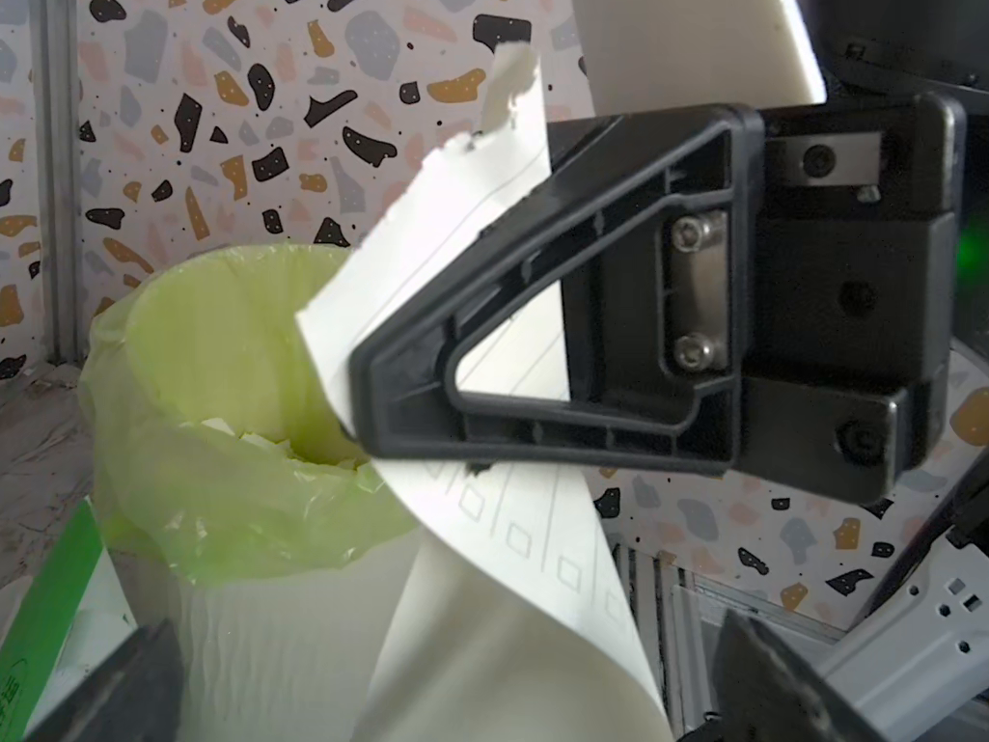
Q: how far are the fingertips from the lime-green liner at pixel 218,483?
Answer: 267 mm
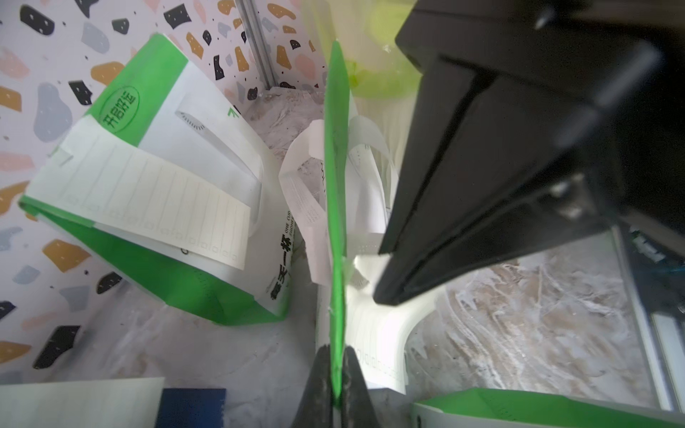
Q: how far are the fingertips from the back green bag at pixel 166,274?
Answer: 193 mm
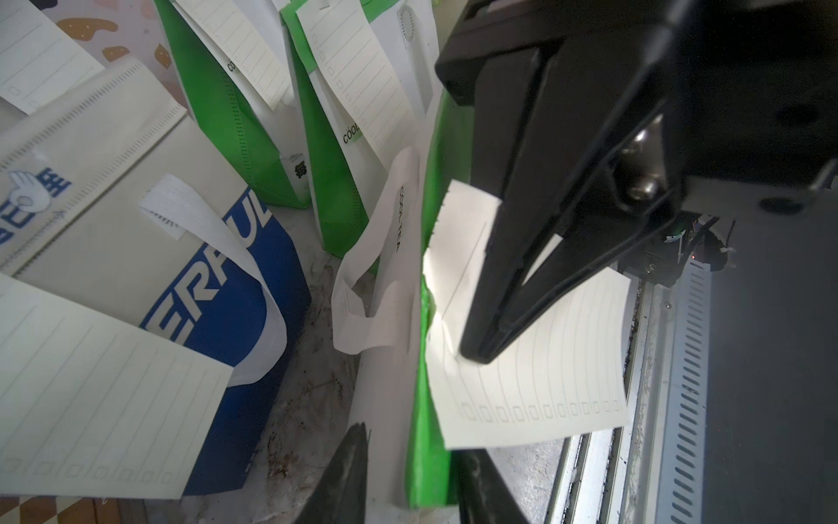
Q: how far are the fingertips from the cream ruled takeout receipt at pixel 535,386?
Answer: 46 mm
